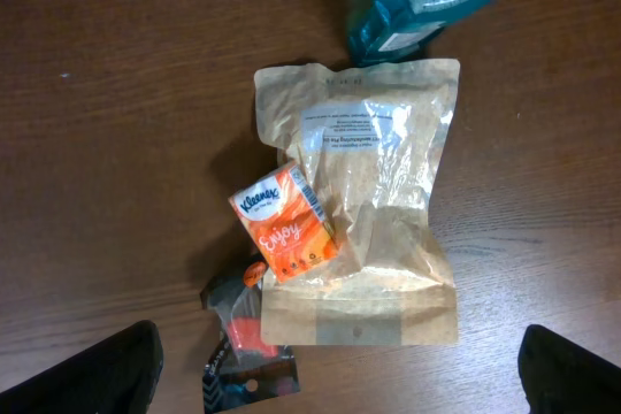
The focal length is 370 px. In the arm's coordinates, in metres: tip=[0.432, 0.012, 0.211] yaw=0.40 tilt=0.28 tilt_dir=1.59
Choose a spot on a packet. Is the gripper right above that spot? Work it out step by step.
Packet: at (354, 121)
Where the gripper would land: (314, 214)
Gap right in the image: about 0.029 m
Gap up in the image: about 0.065 m
Image right, in the arm's axes = (cos(yaw), sin(yaw)) = (cos(0.40), sin(0.40)) = (0.921, 0.389)
Image up, in the arm's axes = (-sin(yaw), cos(yaw)) = (-0.389, 0.921)
Move = gap right * image right + gap up * image up = 0.029 * (0.921, 0.389) + 0.065 * (-0.389, 0.921) = (0.001, 0.071) m
New position = tip + move = (0.432, 0.012) + (0.001, 0.071) = (0.433, 0.083) m
Distance to move = sqrt(0.001^2 + 0.071^2) = 0.071 m
Lined up (within 0.02 m)? 0.071 >= 0.02, so no
